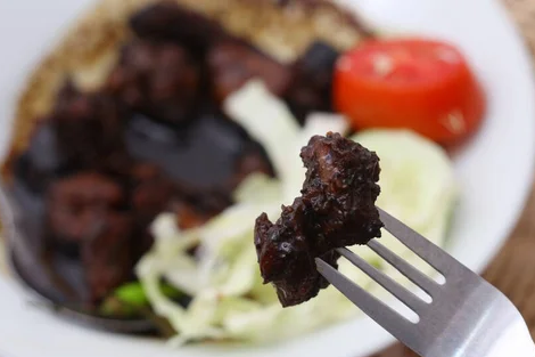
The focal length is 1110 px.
Any idea how far the red tomato at (409,88) is from the food on plate at (319,217)?

156mm

What is the Euclidean distance between the fork tine at (370,305) and the point at (319,46)?

190mm

Distance of the food on plate at (319,217) from the lens?

242mm

From the camera, how far is the red tomato at (409,88)?

387mm

Compare the depth of the point at (190,128) and the fork tine at (370,305). Which is farther?

the point at (190,128)

What is the depth value of the point at (181,168)?

411mm

